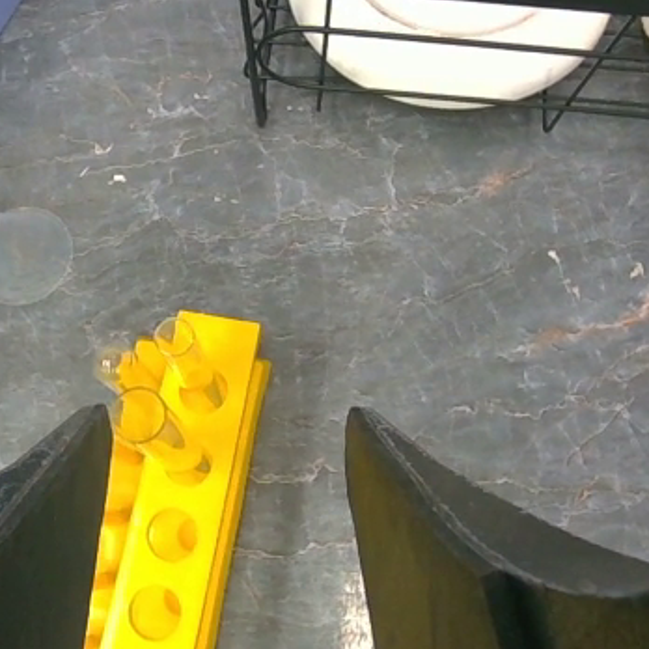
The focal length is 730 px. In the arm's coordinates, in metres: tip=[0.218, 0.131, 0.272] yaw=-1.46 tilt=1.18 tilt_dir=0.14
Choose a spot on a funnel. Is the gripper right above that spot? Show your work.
Funnel: at (25, 245)
Going straight down, the gripper lands at: (273, 505)
Error right in the image ≈ -0.149 m
Error up in the image ≈ 0.158 m
Image right, in the arm's axes = (cos(yaw), sin(yaw)) = (cos(-1.46), sin(-1.46)) = (0.111, -0.994)
Image up, in the arm's axes = (-sin(yaw), cos(yaw)) = (0.994, 0.111)
Move = error right × image right + error up × image up = -0.149 × (0.111, -0.994) + 0.158 × (0.994, 0.111) = (0.141, 0.166) m
Target = tip + move = (0.218, 0.131) + (0.141, 0.166) = (0.359, 0.297) m
Length of the move = √(0.141² + 0.166²) = 0.218 m
Lined up (within 0.02 m)? 0.218 ≥ 0.02, so no
